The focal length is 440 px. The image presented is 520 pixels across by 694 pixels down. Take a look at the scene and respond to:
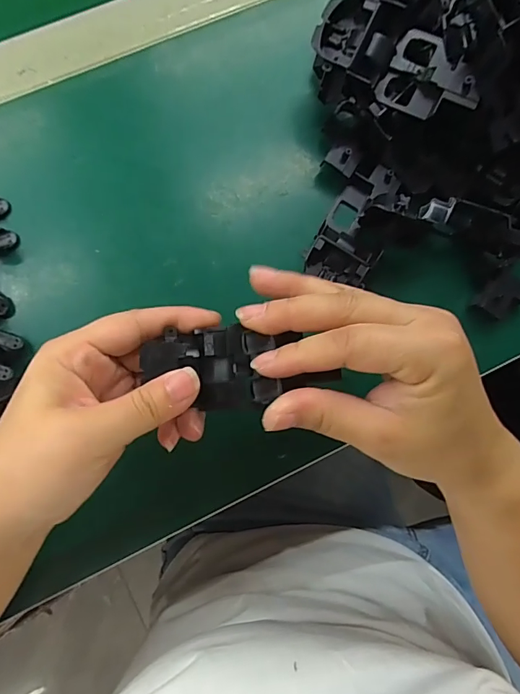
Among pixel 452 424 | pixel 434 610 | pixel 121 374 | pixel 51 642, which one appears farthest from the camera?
pixel 51 642

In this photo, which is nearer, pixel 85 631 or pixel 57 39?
pixel 57 39

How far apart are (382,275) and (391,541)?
0.851 ft

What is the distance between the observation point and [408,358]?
0.181 m

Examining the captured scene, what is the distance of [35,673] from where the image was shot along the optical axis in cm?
95.5

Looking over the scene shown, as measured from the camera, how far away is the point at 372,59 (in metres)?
0.258

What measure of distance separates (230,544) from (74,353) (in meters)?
0.282

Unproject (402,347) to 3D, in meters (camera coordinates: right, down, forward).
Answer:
(0.058, 0.000, 0.181)

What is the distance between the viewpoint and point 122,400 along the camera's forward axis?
0.628 ft

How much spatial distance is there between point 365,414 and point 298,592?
0.737 ft

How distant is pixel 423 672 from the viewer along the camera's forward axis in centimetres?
23.9

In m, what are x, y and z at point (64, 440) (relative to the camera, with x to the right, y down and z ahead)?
(-0.079, 0.038, 0.178)

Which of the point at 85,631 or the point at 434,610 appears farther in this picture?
the point at 85,631

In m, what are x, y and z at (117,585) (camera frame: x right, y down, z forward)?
(-0.312, 0.523, 0.964)

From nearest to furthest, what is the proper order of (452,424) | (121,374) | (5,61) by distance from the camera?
(452,424), (121,374), (5,61)

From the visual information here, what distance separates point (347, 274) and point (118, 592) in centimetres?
97.2

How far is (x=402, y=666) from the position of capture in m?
0.242

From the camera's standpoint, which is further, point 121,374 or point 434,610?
point 434,610

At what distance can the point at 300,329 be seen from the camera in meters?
0.201

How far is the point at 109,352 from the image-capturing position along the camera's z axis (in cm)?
21.1

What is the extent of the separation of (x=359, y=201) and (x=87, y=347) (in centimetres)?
19.9

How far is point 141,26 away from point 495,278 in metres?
0.291

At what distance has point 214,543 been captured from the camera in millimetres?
419
